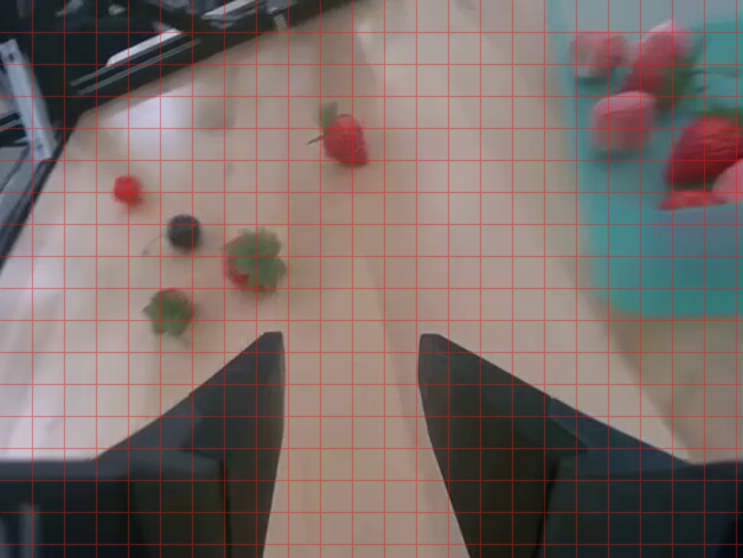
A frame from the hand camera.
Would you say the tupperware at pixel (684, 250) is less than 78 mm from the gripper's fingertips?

no

